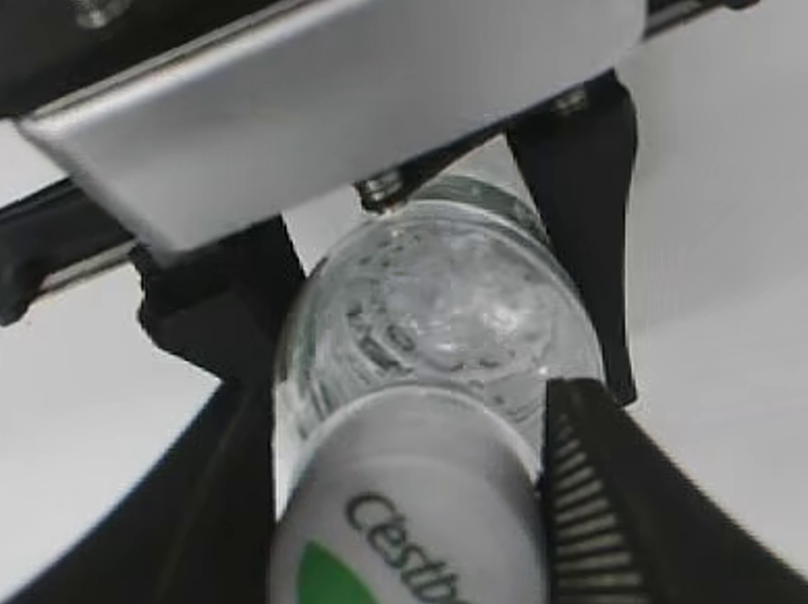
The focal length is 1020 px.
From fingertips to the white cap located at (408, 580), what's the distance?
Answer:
17 mm.
